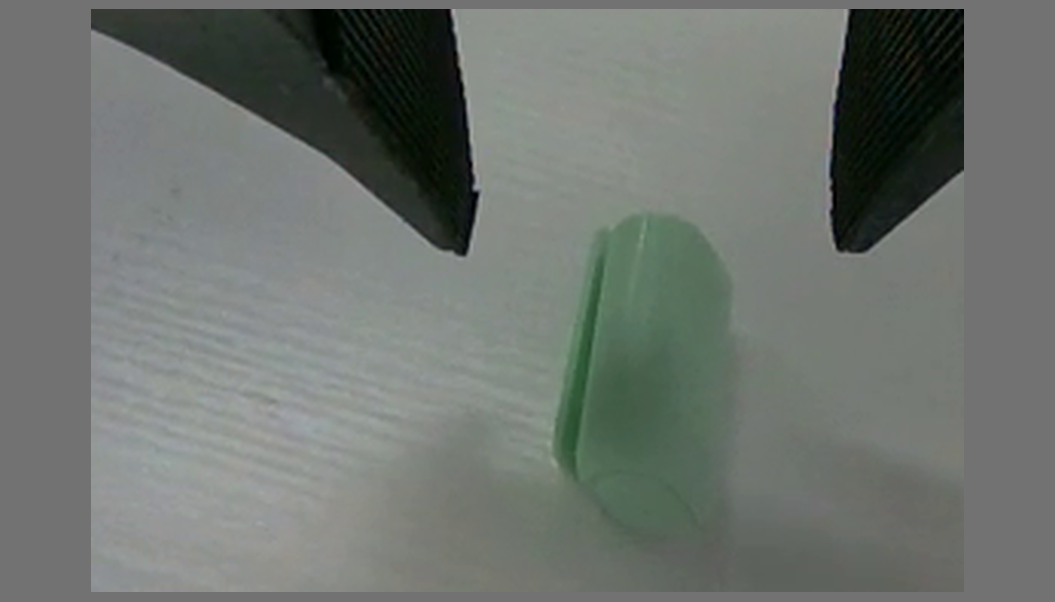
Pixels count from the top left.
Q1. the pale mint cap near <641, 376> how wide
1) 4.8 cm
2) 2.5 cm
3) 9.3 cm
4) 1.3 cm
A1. 2

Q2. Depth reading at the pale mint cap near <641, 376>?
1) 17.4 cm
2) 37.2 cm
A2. 1

